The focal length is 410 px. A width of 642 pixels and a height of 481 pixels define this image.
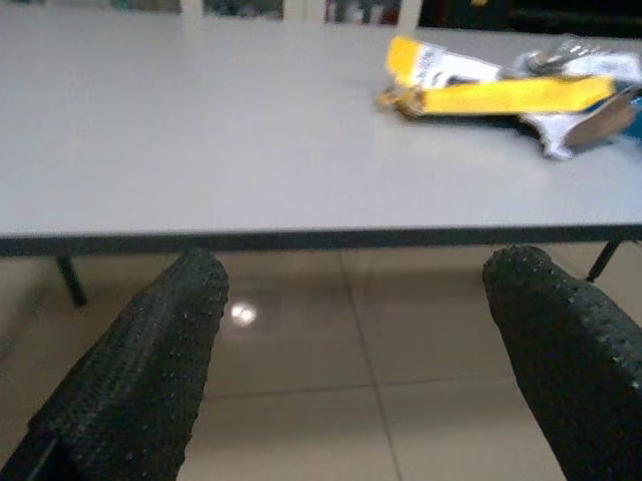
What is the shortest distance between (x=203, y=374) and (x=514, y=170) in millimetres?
285

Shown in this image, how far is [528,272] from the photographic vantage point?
0.271 feet

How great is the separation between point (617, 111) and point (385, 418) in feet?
2.444

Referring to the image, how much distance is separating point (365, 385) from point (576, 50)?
30.60 inches

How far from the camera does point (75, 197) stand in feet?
0.784

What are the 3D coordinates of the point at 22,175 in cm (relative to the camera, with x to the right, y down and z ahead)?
(-19.1, -4.1, 25.5)

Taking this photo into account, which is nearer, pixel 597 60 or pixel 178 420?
pixel 178 420

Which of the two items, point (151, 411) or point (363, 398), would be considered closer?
point (151, 411)

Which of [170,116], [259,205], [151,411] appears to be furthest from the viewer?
[170,116]

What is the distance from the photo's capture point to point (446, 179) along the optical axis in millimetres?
283

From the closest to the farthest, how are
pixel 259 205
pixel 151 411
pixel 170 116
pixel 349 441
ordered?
1. pixel 151 411
2. pixel 259 205
3. pixel 170 116
4. pixel 349 441

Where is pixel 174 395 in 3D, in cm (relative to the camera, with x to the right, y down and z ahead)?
(-2.6, 2.7, 7.0)

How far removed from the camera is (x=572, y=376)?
68 millimetres

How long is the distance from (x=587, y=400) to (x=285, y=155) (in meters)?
0.256

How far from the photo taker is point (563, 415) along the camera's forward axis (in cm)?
7.0

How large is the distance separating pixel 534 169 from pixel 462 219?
106mm

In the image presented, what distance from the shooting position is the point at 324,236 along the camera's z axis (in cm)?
22.9

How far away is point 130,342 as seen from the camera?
6.4cm

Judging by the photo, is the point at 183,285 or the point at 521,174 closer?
the point at 183,285

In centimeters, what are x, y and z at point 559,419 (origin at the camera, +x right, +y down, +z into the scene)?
(4.2, 3.2, 7.1)

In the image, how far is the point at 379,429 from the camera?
0.858 meters

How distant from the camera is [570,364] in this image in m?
0.069
